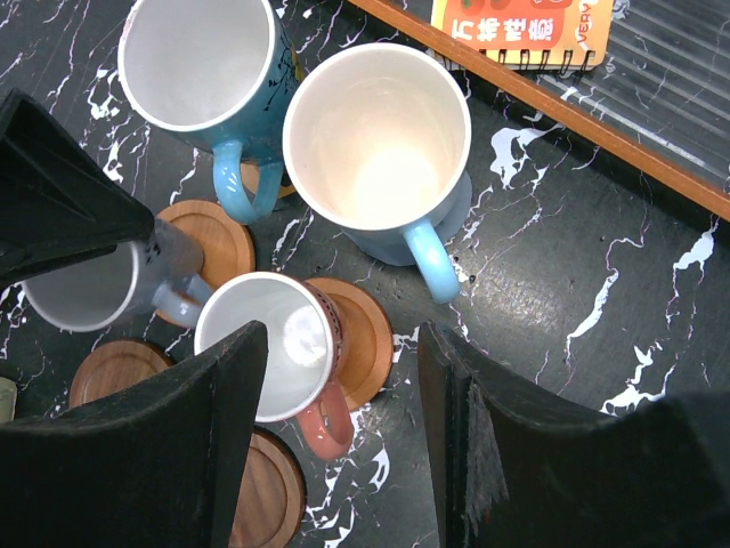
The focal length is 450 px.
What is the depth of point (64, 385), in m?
0.331
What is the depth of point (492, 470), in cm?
7.0
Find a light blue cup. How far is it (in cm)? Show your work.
Position in the image: (379, 122)
Endpoints: (289, 172), (465, 172)
Size in the image = 465 - 289 = 176 px
Physical size ≈ 7.6 cm
Distance from the camera = focal length · physical size / size in the image = 450 · 7.6 / 176 = 19.4 cm
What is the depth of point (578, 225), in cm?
27.5
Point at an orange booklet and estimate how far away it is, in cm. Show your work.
Position in the image: (518, 33)
Endpoints: (451, 34), (607, 34)
Size in the image = 607 - 451 = 156 px
Physical size ≈ 9.2 cm
Distance from the camera = focal length · physical size / size in the image = 450 · 9.2 / 156 = 26.5 cm
